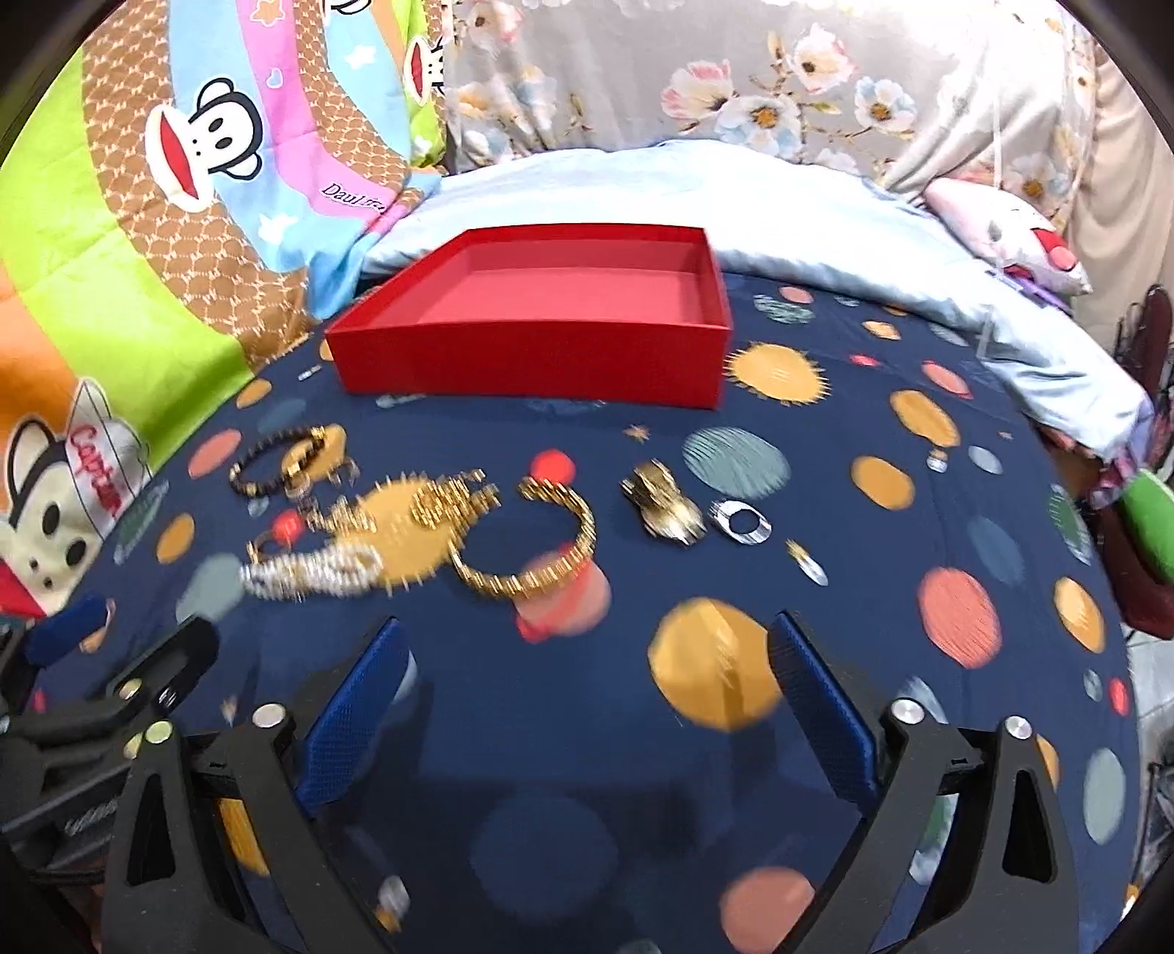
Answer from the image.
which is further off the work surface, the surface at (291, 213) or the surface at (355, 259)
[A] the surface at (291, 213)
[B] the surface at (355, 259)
A
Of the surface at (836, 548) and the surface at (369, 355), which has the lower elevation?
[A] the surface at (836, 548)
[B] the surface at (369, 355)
A
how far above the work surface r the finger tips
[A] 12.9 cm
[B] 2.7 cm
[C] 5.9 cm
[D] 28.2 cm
B
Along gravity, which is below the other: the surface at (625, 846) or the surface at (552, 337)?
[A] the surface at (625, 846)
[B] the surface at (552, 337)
A
